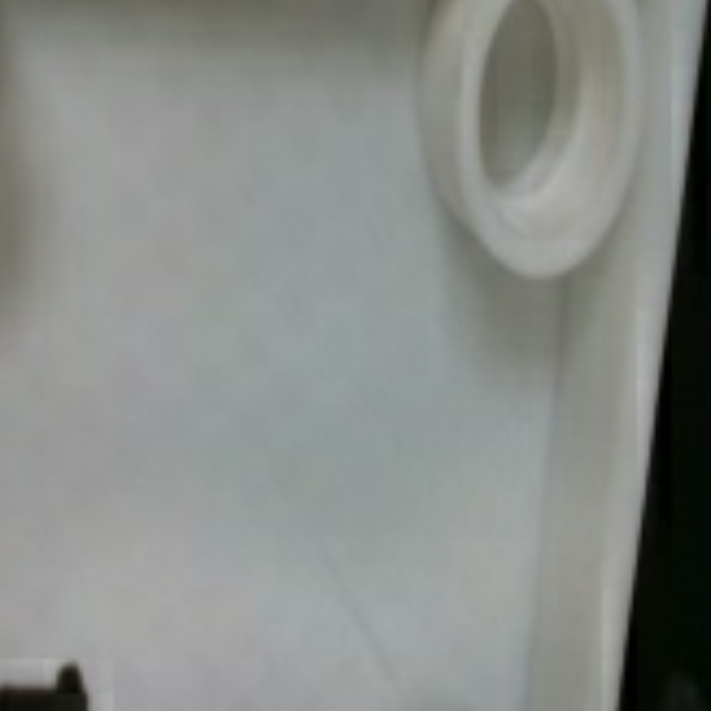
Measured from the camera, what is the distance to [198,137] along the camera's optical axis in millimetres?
135

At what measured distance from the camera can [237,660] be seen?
6.09 inches

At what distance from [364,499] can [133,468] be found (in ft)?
0.164

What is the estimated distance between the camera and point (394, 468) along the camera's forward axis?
0.501ft

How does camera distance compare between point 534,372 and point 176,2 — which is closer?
point 176,2

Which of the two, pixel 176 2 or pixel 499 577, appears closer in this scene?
pixel 176 2

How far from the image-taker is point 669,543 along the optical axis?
167 millimetres

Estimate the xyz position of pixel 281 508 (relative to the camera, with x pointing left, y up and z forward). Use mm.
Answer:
(16, -19, 150)

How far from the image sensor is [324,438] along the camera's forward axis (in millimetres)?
149

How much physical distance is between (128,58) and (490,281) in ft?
0.255

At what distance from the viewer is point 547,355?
6.06 inches

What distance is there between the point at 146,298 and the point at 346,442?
46 millimetres

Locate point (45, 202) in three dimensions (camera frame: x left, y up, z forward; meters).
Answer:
(0.060, 0.017, 0.132)

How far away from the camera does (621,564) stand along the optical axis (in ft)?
0.467

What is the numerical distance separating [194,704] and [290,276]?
2.36 inches

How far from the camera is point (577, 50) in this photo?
132mm

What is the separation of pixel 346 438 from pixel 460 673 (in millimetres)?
44

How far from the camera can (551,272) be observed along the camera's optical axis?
123 millimetres

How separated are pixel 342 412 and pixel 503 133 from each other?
47 mm

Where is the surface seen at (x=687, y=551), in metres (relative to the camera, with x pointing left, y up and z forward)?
(-0.079, -0.026, 0.168)
